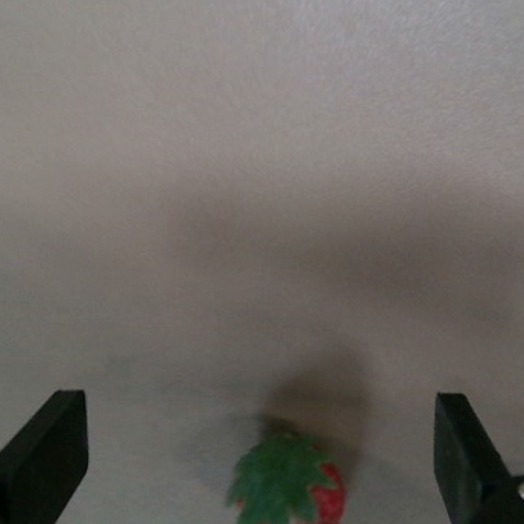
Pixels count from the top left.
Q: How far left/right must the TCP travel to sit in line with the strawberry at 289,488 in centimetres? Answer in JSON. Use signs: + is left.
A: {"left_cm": -0.8}
